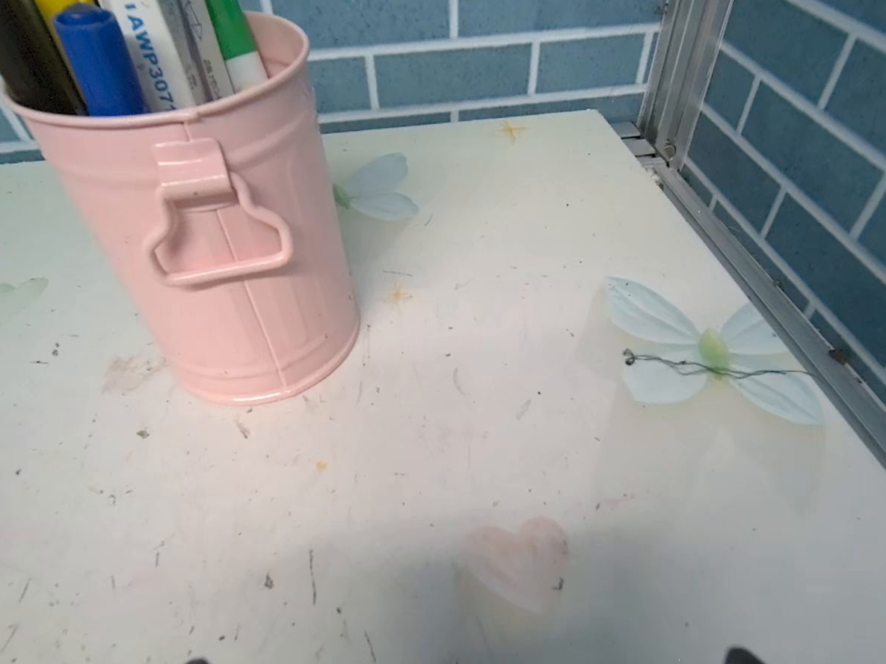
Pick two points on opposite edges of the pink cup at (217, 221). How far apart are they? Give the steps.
True size: about 11.5 cm
Opposite edges: (174, 111), (286, 397)
Size in pixels = sqrt((286 - 174)^2 + (397 - 111)^2) = 307 px
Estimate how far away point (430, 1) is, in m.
0.356
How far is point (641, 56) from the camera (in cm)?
40.9
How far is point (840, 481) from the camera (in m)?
0.206
